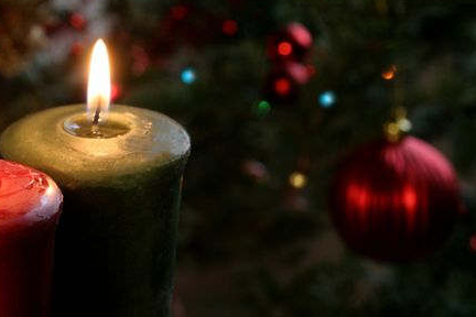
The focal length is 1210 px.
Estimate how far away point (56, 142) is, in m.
0.42
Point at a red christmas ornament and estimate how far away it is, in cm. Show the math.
Location: (396, 199)
Edges: (336, 226), (454, 173)
Size in the image = √((454 - 336)² + (226 - 173)²) = 129 px
Actual size ≈ 7.4 cm
Depth = focal length × actual size / size in the image = 1210 × 7.4 / 129 = 69.4 cm
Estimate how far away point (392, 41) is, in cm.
65.7
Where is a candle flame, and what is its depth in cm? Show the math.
Location: (98, 83)
Edges: (96, 123), (100, 39)
Size in the image = √((100 - 96)² + (123 - 39)²) = 84 px
Actual size ≈ 3.2 cm
Depth = focal length × actual size / size in the image = 1210 × 3.2 / 84 = 46.1 cm
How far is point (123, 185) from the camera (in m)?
0.40
